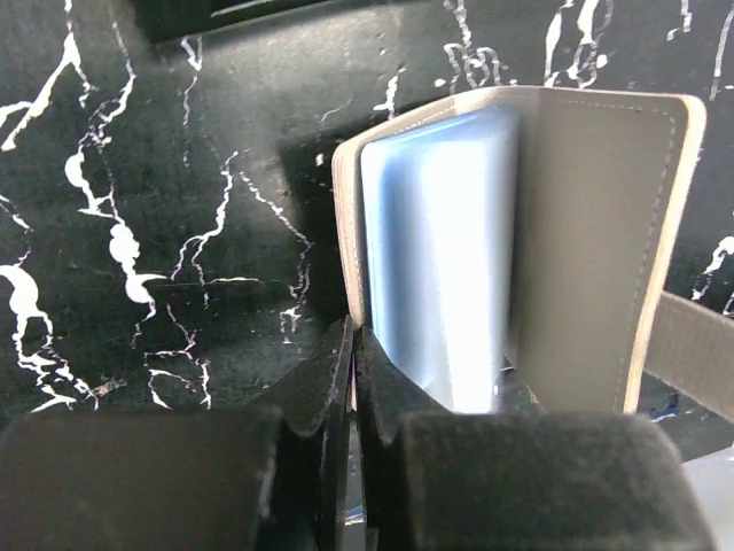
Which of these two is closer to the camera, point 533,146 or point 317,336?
point 533,146

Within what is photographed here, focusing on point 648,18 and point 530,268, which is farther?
point 648,18

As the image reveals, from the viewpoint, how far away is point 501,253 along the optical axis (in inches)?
6.11

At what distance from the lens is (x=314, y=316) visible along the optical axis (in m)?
0.181

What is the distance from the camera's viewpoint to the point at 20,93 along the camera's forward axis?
0.120 meters

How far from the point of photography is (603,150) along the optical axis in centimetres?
11.1

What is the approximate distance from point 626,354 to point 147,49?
0.154m

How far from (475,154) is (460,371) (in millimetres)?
75

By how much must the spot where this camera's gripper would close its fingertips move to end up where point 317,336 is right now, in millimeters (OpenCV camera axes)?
(-15, 5, 36)

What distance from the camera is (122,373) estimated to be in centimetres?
16.4

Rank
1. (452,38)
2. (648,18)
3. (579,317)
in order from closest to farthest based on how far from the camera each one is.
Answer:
1. (579,317)
2. (452,38)
3. (648,18)

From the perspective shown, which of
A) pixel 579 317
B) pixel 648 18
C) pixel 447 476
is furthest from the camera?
pixel 648 18

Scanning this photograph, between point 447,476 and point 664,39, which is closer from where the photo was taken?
point 447,476

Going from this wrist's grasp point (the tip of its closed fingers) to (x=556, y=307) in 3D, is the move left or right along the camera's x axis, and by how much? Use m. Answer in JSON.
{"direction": "right", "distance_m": 0.065}

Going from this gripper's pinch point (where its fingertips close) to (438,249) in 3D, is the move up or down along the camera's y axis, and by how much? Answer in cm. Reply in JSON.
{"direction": "up", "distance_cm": 2.8}

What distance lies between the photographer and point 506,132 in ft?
0.466

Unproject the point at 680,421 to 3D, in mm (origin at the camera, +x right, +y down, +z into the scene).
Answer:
(231, 103, 319)

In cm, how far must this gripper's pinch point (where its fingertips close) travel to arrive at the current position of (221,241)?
5.6

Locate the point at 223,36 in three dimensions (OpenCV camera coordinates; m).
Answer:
(-0.040, -0.071, 0.130)

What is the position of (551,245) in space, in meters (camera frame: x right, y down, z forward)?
(0.060, -0.011, 0.141)

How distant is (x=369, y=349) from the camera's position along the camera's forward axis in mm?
118

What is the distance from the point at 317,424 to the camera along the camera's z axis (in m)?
0.069

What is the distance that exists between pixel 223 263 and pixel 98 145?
0.053 m

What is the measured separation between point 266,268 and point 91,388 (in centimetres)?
7.7

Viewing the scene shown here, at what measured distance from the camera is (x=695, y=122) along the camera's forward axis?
0.091m

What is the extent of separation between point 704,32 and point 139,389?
0.890 feet

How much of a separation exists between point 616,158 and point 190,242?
128mm
